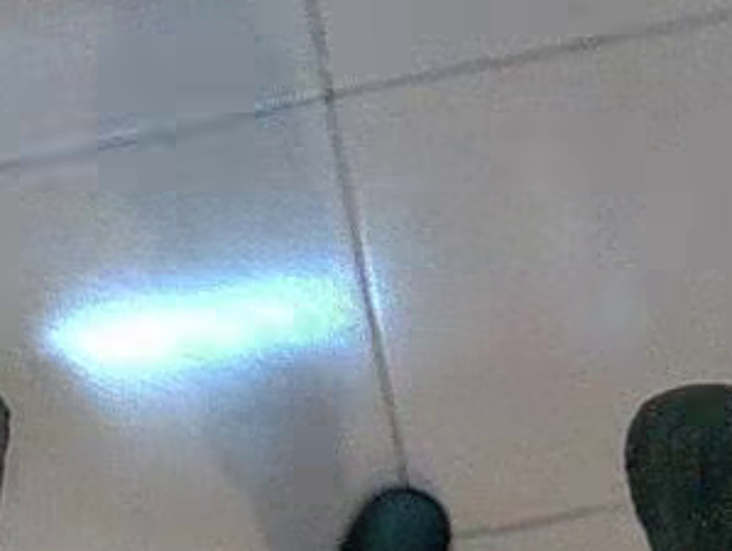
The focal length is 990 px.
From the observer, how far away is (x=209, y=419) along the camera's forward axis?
0.62 meters

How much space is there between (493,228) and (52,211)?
28.6cm

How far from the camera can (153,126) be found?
2.080 feet

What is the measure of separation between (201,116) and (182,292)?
4.53 inches

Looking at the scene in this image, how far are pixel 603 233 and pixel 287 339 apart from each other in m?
0.21

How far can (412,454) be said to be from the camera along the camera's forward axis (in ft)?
2.06

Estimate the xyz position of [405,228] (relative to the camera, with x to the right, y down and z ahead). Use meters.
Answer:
(0.023, -0.029, 0.640)

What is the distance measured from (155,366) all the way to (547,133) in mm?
293

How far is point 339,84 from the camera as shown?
0.65m

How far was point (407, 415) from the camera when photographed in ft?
2.06

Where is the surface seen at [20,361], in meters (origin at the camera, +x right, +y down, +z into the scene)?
(-0.226, 0.055, 0.614)

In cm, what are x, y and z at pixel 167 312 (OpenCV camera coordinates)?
(-13.0, 2.3, 62.5)

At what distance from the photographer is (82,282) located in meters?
0.62

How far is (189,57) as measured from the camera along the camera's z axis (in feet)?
2.10

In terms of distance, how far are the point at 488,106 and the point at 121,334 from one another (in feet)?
0.91

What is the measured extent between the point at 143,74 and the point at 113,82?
2.0 centimetres

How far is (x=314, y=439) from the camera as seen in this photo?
62.4cm

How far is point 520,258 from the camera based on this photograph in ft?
2.11
